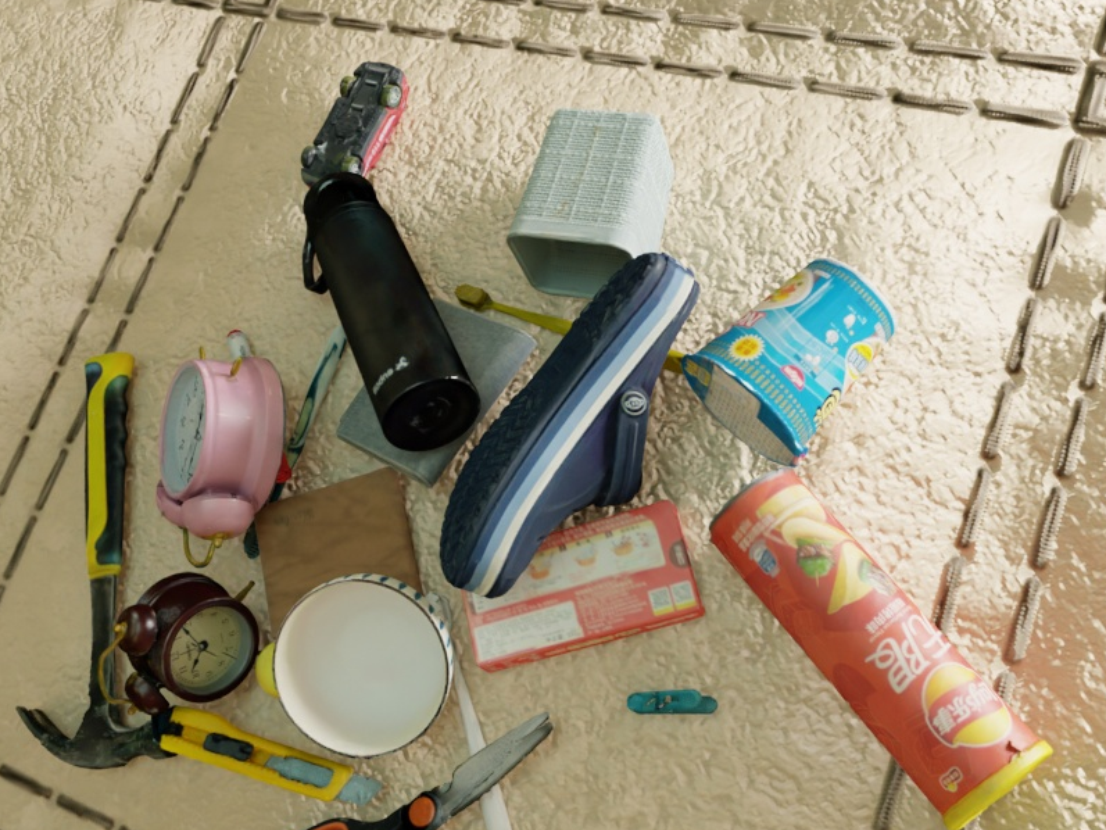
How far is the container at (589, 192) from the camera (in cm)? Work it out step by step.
Edges: (587, 110), (587, 299)
Actual size parallel to the image plane ≈ 13.3 cm
Size in the image = 299 - 110 = 189 px
Focal length ≈ 1270 px
Depth = focal length × actual size / size in the image = 1270 × 13.3 / 189 = 89.4 cm
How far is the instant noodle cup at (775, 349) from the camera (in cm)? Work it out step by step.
Edges: (860, 277), (726, 429)
Actual size parallel to the image plane ≈ 12.9 cm
Size in the image = √((860 - 726)² + (429 - 277)²) = 203 px
Depth = focal length × actual size / size in the image = 1270 × 12.9 / 203 = 80.7 cm
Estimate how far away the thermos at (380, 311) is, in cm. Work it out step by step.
Edges: (313, 184), (447, 443)
Actual size parallel to the image plane ≈ 21.0 cm
Size in the image = √((447 - 313)² + (443 - 184)²) = 292 px
Depth = focal length × actual size / size in the image = 1270 × 21.0 / 292 = 91.3 cm
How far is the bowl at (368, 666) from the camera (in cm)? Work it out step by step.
Edges: (260, 667), (454, 667)
Actual size parallel to the image plane ≈ 12.8 cm
Size in the image = 454 - 260 = 194 px
Depth = focal length × actual size / size in the image = 1270 × 12.8 / 194 = 83.8 cm
